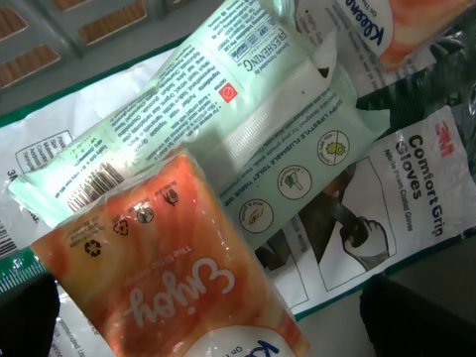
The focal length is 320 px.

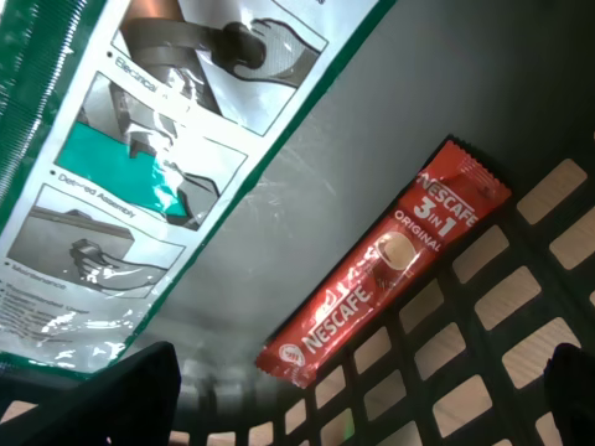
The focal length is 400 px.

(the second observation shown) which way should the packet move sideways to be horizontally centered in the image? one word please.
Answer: Left.
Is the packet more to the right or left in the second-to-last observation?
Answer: Left.
